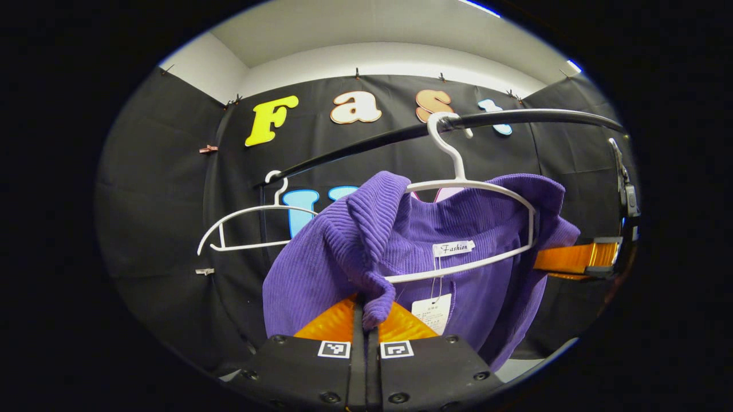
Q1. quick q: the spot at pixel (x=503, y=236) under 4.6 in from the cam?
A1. No

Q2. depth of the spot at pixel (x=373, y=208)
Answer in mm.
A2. 116 mm

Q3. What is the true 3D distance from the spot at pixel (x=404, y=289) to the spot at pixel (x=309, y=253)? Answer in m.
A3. 0.111 m

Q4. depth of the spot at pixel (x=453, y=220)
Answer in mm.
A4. 202 mm

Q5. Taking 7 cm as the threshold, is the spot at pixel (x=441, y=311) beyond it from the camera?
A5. Yes

